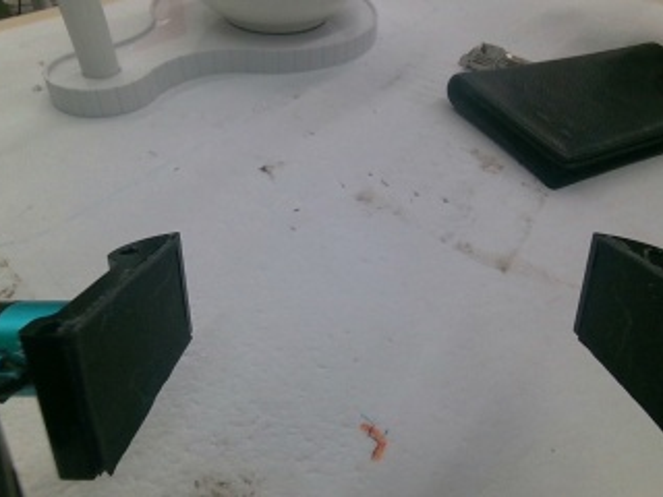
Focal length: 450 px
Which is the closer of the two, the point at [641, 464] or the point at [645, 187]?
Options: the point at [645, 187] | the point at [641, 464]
the point at [641, 464]
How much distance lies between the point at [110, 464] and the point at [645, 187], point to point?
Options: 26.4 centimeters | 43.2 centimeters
26.4 centimeters
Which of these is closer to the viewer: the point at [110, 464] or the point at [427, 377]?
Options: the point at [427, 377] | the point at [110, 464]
the point at [110, 464]
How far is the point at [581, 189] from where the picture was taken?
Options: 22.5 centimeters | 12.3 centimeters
22.5 centimeters
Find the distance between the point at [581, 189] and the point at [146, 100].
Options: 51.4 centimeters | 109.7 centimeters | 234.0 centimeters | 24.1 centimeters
24.1 centimeters
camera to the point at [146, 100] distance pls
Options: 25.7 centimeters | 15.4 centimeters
25.7 centimeters
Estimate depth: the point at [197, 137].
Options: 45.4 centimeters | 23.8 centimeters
23.8 centimeters
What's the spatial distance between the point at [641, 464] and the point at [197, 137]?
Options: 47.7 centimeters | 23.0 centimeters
23.0 centimeters
